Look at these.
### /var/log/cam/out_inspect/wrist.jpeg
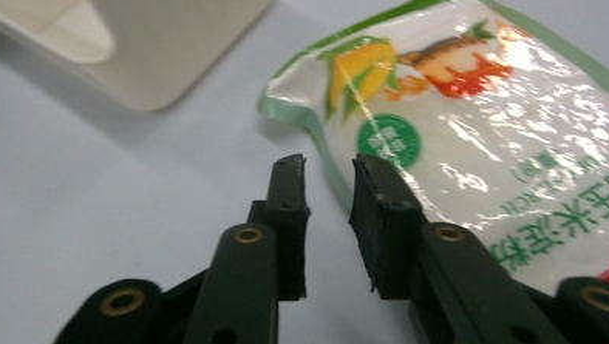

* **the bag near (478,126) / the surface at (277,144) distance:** 0.096 m
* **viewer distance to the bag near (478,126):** 0.130 m
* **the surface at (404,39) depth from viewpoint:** 0.158 m
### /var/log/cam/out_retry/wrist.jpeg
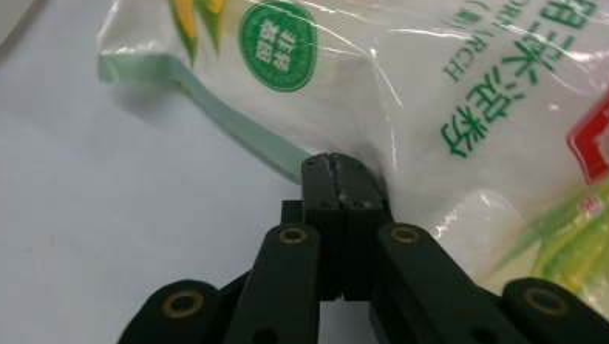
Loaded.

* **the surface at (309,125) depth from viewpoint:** 0.113 m
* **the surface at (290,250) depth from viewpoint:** 0.069 m
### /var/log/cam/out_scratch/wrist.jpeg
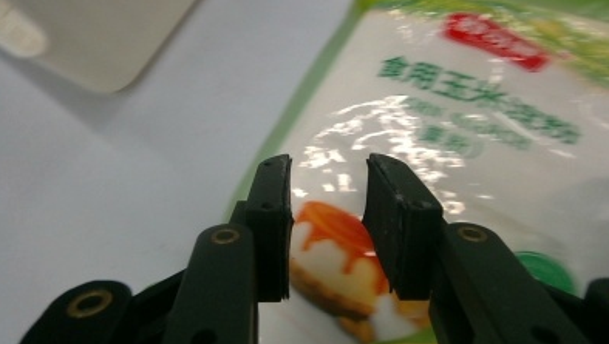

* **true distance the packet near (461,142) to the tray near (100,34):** 0.177 m
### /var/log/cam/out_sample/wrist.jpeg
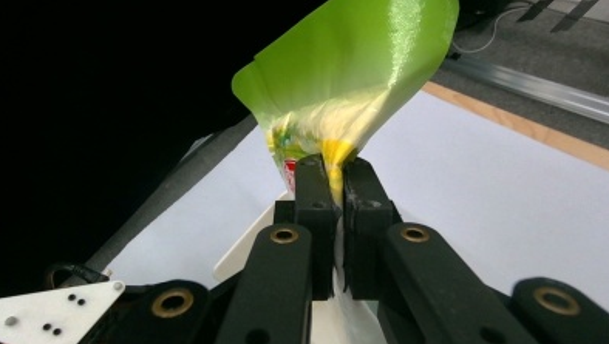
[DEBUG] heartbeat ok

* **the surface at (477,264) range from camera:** 0.324 m
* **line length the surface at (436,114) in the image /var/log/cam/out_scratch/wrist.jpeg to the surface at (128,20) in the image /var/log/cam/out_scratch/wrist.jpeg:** 0.163 m
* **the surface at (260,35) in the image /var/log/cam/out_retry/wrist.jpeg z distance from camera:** 0.128 m
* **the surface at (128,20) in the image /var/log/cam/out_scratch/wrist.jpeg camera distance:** 0.176 m
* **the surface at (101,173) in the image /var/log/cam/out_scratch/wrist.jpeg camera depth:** 0.191 m
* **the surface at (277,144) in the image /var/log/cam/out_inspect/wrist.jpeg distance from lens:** 0.179 m
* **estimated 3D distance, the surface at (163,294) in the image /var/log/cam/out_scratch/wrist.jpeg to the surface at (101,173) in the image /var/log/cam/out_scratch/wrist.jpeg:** 0.153 m
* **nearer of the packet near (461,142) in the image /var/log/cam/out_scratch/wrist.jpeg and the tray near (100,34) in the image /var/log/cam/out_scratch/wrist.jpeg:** The packet
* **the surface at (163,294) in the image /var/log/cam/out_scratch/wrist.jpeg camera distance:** 0.067 m
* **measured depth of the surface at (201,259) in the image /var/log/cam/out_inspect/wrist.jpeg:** 0.153 m
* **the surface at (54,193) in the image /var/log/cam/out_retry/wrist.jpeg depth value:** 0.136 m
